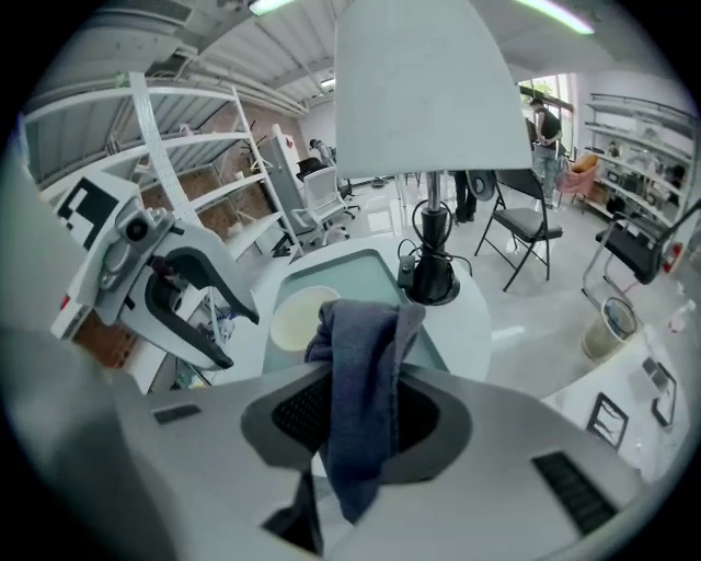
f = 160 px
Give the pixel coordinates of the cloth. (367, 395)
